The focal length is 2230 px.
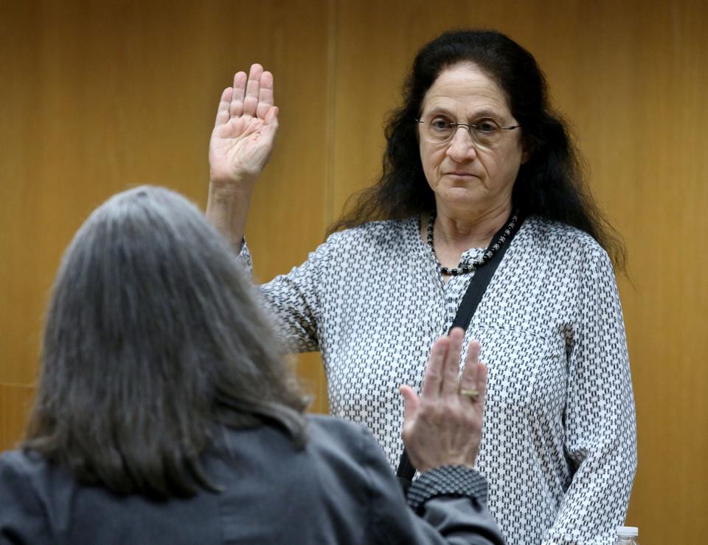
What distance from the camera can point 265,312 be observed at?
3436 millimetres

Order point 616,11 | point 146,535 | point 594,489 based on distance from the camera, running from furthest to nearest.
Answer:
point 616,11, point 594,489, point 146,535

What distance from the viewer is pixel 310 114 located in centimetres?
865

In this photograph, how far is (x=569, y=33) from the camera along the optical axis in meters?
8.09

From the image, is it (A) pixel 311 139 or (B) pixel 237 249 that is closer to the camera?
(B) pixel 237 249

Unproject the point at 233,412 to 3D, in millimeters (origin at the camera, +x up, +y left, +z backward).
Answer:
(-197, 170, -3143)

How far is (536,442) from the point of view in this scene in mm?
5008

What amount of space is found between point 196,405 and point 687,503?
5.06m

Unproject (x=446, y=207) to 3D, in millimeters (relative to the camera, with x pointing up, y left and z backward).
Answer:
(163, -233, -5629)

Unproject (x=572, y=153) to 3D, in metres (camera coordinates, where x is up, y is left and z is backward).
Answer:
(0.31, -0.57, -5.86)

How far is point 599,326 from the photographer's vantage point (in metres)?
5.16

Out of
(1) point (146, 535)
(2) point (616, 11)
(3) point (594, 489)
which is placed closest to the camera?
(1) point (146, 535)

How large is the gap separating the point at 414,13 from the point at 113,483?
18.2 feet

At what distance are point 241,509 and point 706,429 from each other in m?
5.06

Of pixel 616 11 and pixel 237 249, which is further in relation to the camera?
pixel 616 11

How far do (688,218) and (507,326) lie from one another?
9.47 feet

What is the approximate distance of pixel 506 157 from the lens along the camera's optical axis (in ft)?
18.2

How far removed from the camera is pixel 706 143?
784 centimetres

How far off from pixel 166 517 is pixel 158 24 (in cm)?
617

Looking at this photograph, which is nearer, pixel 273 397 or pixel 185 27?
pixel 273 397

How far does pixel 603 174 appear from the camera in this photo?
8.07 metres

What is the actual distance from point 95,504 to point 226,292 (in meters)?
0.40

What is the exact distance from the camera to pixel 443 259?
220 inches
